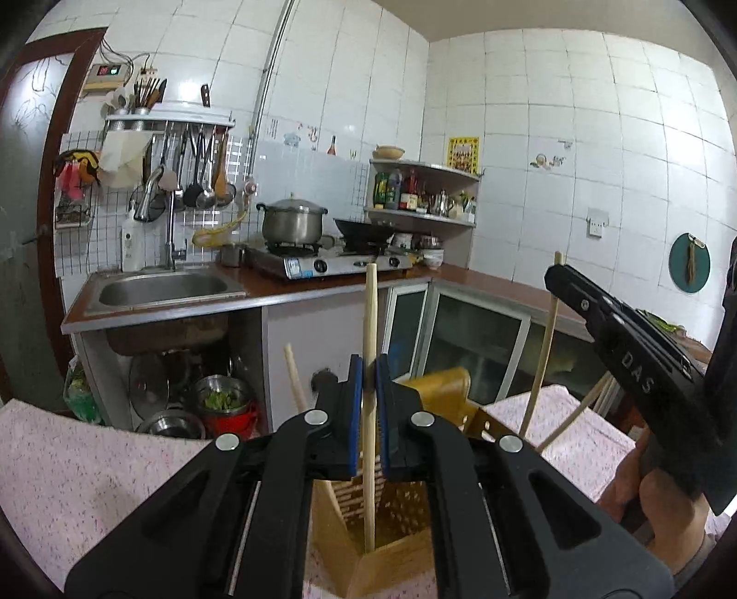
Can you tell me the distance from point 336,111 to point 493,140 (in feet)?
3.51

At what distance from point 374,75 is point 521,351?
189.6 cm

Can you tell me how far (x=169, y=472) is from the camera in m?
0.20

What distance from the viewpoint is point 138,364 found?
3.147 feet

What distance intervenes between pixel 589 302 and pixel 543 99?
204.9 cm

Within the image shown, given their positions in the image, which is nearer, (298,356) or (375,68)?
(298,356)

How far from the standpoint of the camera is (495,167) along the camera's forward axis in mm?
1650

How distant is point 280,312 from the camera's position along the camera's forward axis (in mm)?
920

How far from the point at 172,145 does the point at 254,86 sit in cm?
51.5

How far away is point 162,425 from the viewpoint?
78.9cm

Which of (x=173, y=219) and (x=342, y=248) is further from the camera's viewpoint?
(x=342, y=248)

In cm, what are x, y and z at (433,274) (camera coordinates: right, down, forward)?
(35.1, -10.0, 151.1)

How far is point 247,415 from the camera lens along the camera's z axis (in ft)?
3.00

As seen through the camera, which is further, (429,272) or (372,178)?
(372,178)

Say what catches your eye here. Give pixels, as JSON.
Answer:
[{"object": "wooden holder", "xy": [395, 552]}]

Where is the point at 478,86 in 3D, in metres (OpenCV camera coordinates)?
(0.825, -1.539, 1.590)

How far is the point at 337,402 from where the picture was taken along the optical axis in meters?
0.09

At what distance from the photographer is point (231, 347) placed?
109.1 centimetres
